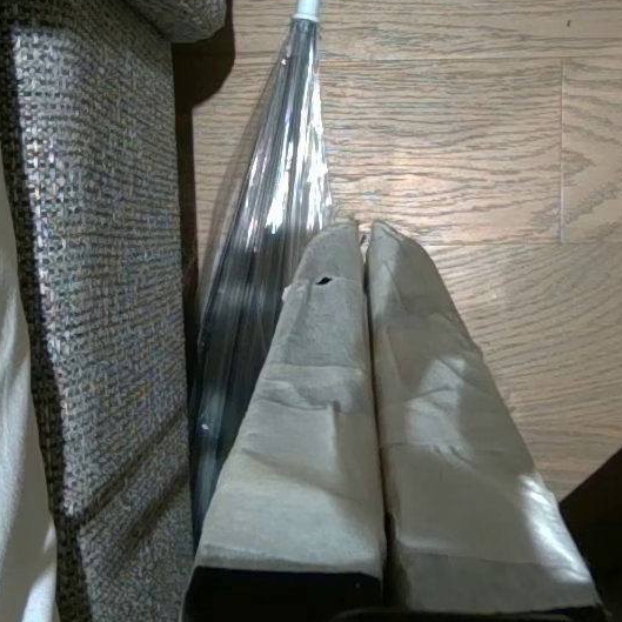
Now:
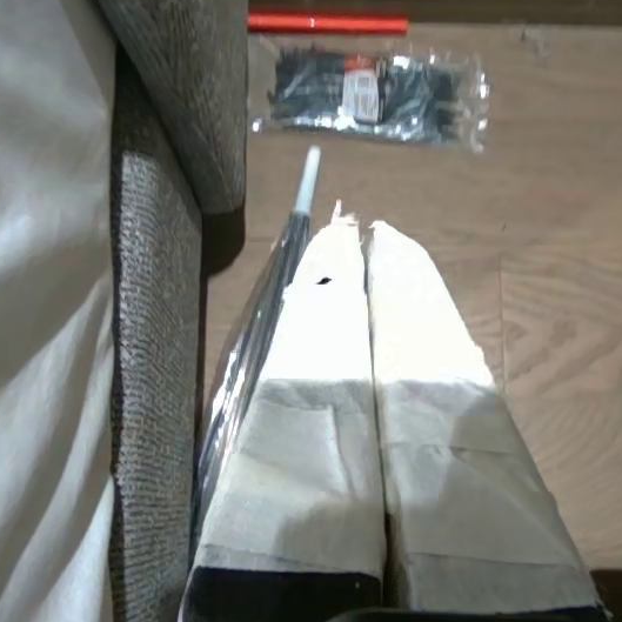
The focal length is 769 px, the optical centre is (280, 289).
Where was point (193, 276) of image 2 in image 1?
[164, 141]
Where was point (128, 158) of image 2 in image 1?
[22, 38]
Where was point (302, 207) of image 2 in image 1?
[307, 11]
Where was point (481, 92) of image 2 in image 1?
out of view
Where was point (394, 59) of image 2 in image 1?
out of view
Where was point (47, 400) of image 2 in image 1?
out of view
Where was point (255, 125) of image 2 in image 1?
out of view
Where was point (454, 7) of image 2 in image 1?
out of view
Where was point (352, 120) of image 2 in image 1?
out of view
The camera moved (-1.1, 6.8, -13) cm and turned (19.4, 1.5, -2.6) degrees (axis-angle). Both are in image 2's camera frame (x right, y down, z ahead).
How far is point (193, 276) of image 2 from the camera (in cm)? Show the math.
In image 1: (164, 141)
Lens distortion: small
With the camera's turn undone = (164, 141) rotated by (-19.4, -1.5, 2.6) degrees = (145, 398)
Parallax in y = 398 − 276 = 122 px
Pixels from centre = 398 − 289 = 109 px
Depth = (focal length × move down − pixels from centre × move ahead) / parallax = (769 × 6.8 − 109 × (-13)) / 122 = (5229.2 − (-1417)) / 122 = 6646.2 / 122 = 54.5 cm
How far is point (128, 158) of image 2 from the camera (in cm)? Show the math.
In image 1: (22, 38)
Lens distortion: small
With the camera's turn undone = (22, 38) rotated by (-19.4, -1.5, 2.6) degrees = (19, 295)
Parallax in y = 295 − 158 = 137 px
Pixels from centre = 295 − 289 = 6 px
Depth = (focal length × move down − pixels from centre × move ahead) / parallax = (769 × 6.8 − 6 × (-13)) / 137 = (5229.2 − (-78)) / 137 = 5307.2 / 137 = 38.7 cm
